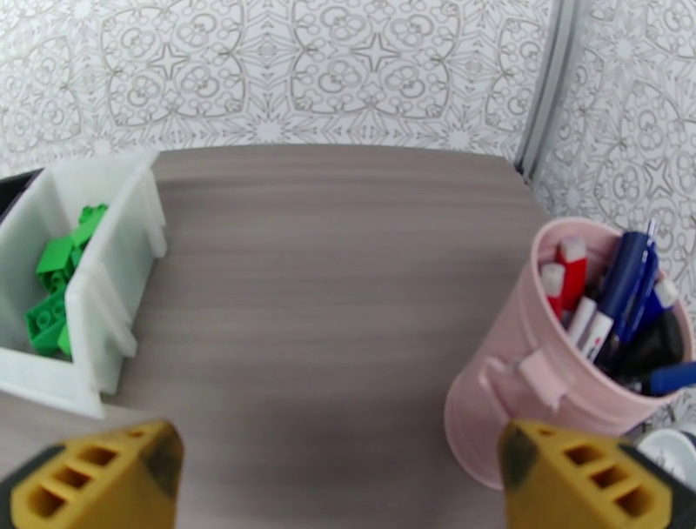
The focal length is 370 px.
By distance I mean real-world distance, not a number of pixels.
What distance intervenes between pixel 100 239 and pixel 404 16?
37.2 centimetres

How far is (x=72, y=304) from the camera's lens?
13.5 centimetres

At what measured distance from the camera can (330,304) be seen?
241mm

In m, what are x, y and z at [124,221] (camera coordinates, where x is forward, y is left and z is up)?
(0.195, 0.137, 0.029)

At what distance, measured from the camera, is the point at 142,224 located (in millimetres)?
224

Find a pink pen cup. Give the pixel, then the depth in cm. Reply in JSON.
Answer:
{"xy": [557, 383], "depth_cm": 9.5}

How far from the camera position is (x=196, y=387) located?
190mm

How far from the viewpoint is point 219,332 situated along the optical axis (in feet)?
0.718

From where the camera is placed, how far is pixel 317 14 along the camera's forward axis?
32.3cm

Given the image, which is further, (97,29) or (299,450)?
(97,29)

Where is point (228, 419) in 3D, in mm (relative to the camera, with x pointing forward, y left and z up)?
(178, 63, -83)

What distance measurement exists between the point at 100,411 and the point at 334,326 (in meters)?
0.152

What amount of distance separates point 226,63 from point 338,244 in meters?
0.263

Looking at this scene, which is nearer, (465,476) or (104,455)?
(104,455)

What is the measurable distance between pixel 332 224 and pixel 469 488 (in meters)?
0.224

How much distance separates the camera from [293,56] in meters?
0.357

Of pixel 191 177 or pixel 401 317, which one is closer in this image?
pixel 401 317

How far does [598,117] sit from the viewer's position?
0.312 metres
